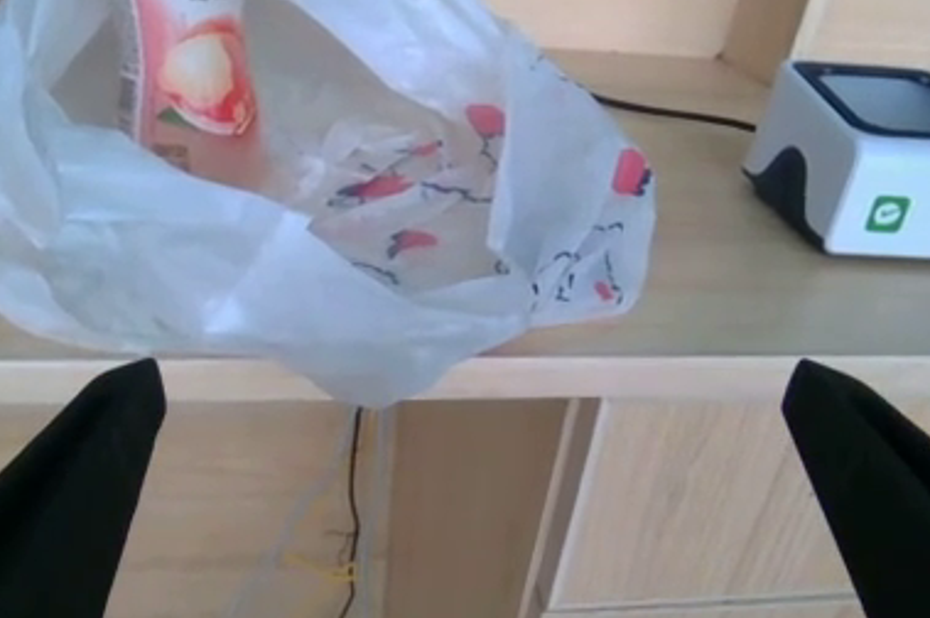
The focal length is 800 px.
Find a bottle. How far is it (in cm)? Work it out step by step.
Pixel: (190, 99)
Edges: (123, 80), (250, 68)
Apparent size = sqrt((250 - 123)**2 + (80 - 68)**2) = 128 px
Real size ~ 5.6 cm
Distance = focal length * real size / apparent size = 800 * 5.6 / 128 = 35.0 cm
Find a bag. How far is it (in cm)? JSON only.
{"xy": [447, 229], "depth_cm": 37.9}
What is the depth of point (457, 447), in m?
0.57
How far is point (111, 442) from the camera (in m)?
0.11
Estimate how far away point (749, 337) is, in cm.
33.1
